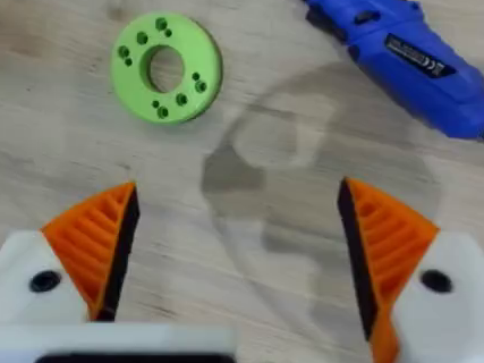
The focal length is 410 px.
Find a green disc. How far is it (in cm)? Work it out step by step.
Position in the image: (161, 30)
Edges: (166, 13), (166, 123)
Span in pixels = 123 - 13 = 110 px
Real span ≈ 8.6 cm
Depth = focal length · real span / span in pixels = 410 · 8.6 / 110 = 32.1 cm
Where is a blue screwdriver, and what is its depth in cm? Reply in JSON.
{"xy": [361, 11], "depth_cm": 28.6}
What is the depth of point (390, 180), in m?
0.338
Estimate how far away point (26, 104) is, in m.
0.378
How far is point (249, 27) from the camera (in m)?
0.335
